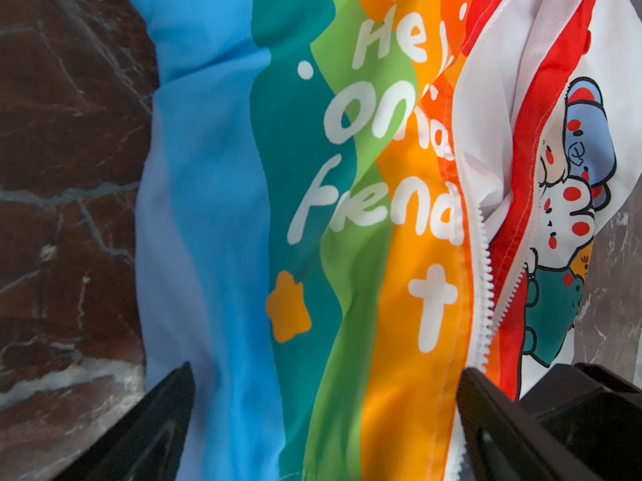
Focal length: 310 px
How do I reposition the tool tip sideways and up or down so it's aimed at the white zipper teeth located at (485, 279), in centimeters? Return JSON. Count right and down as positive.
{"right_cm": 6.9, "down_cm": -0.5}

Is the white zipper teeth located at (485, 279) beyond where the jaws end up after a 7 centimetres advance along their pointing direction? Return JSON.
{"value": false}

